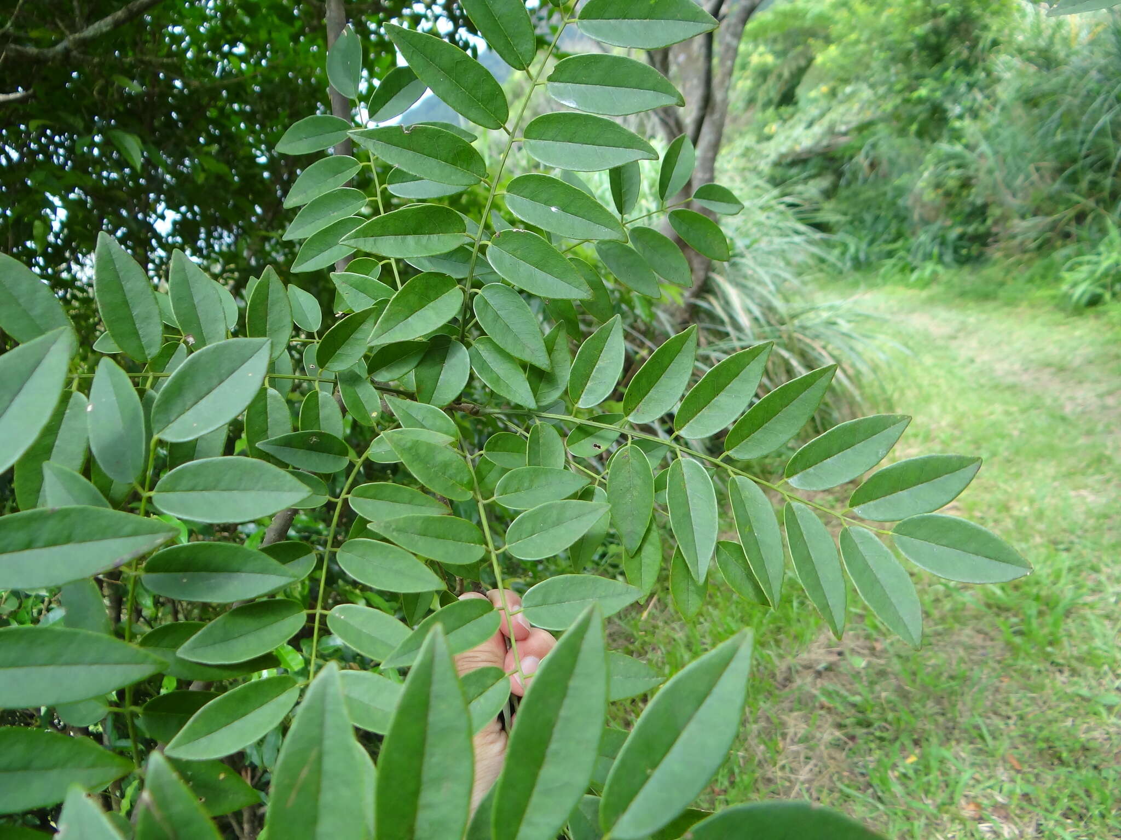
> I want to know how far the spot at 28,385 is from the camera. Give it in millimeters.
248
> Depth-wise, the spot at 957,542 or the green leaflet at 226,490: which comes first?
green leaflet at 226,490
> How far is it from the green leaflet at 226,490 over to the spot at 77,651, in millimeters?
72
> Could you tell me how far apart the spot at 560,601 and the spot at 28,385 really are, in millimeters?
209
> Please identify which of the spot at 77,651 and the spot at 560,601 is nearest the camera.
spot at 77,651
